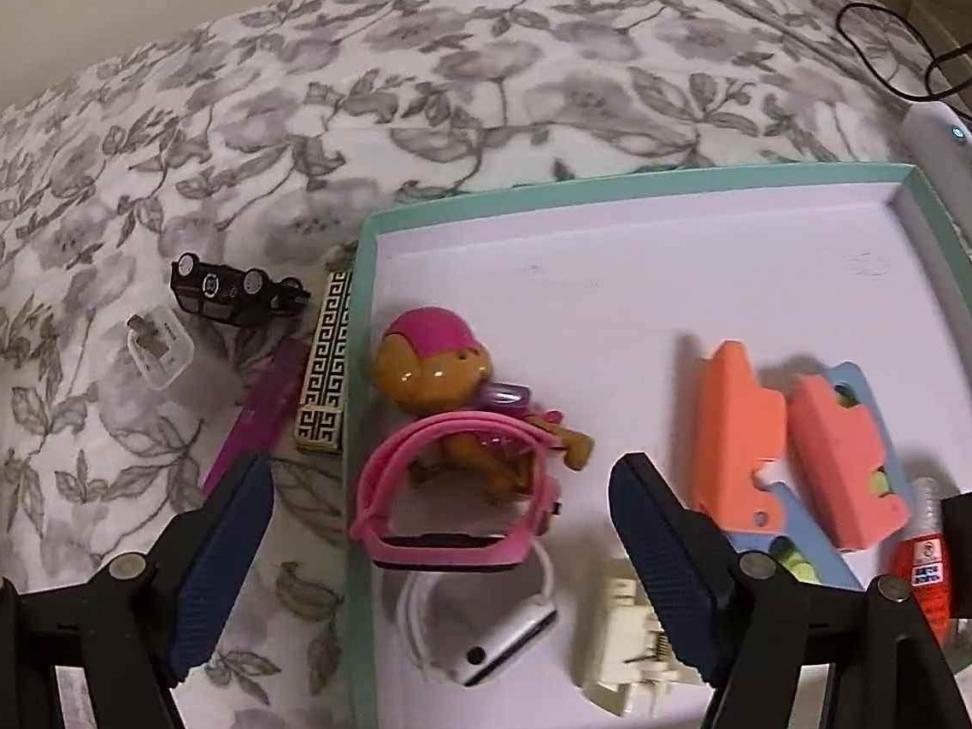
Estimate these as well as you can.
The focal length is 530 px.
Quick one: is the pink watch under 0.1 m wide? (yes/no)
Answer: yes
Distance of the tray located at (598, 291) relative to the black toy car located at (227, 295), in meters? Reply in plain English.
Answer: Roughly 0.163 m in a straight line.
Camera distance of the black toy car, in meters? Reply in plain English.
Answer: Looks like 0.223 m.
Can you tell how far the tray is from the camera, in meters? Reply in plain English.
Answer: Roughly 0.215 m from the viewpoint.
